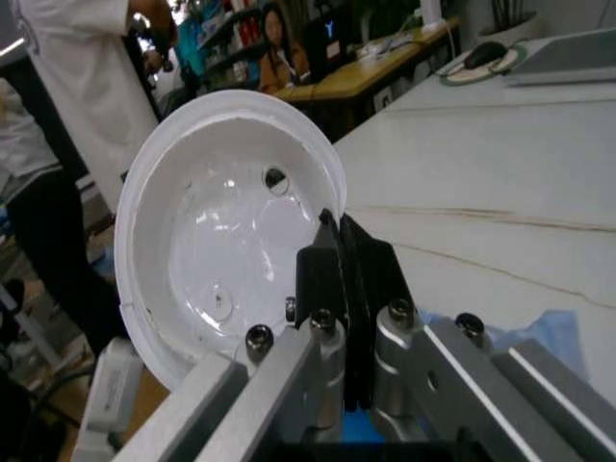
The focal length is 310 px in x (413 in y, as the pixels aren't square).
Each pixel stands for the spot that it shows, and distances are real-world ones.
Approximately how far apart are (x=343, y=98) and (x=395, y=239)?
111.2 centimetres

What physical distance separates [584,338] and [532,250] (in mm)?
108

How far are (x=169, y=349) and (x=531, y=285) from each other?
1.200 feet

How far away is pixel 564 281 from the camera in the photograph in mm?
326

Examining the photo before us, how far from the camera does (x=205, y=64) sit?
151.47 inches

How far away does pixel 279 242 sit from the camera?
0.542 ft

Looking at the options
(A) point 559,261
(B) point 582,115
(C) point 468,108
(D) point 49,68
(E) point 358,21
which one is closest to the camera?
(A) point 559,261

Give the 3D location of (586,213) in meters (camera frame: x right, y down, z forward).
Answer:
(0.342, -0.018, 0.375)

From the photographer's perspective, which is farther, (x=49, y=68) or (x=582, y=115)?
(x=49, y=68)

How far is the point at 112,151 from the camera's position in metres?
1.089

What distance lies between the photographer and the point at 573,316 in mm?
297

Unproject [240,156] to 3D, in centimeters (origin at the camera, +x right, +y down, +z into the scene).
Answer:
(-3.5, -3.1, 17.0)

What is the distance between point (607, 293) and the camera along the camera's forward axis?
0.299 meters

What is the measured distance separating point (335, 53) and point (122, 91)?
4.088 feet

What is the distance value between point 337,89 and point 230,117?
4.817 ft

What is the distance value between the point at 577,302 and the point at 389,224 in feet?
0.857

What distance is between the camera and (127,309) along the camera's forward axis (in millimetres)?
155

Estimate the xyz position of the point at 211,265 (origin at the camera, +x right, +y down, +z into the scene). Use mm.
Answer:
(-50, 13, 165)

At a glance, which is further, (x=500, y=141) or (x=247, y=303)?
(x=500, y=141)

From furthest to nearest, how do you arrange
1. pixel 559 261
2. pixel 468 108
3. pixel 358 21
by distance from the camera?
pixel 358 21 > pixel 468 108 > pixel 559 261

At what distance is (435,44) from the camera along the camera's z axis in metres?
1.623

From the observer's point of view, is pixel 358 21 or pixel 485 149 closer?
pixel 485 149

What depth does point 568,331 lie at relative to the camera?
0.952 ft
